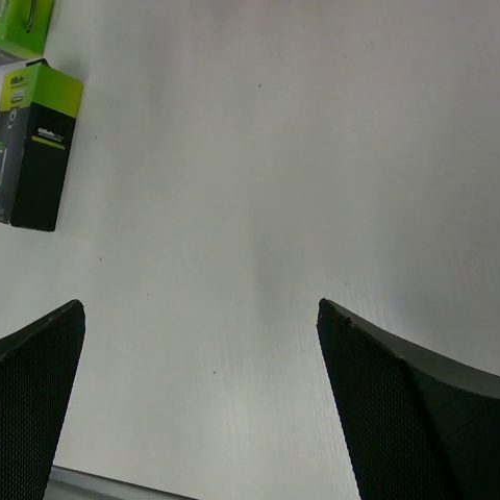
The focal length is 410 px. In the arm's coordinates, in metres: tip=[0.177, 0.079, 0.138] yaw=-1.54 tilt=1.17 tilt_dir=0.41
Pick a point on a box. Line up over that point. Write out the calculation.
Box: at (40, 101)
Going straight down, the gripper lands at: (343, 310)
Gap right in the image ≈ -0.304 m
Gap up in the image ≈ 0.231 m
Image right, in the arm's axes = (cos(yaw), sin(yaw)) = (cos(-1.54), sin(-1.54)) = (0.031, -1.000)
Image up, in the arm's axes = (-sin(yaw), cos(yaw)) = (1.000, 0.031)
Move = gap right · image right + gap up · image up = -0.304 · (0.031, -1.000) + 0.231 · (1.000, 0.031) = (0.222, 0.311) m
Goal = tip + move = (0.177, 0.079) + (0.222, 0.311) = (0.399, 0.390) m
Length of the move = √(0.222² + 0.311²) = 0.382 m
Already lined up (within 0.02 m)? 0.382 ≥ 0.02, so no
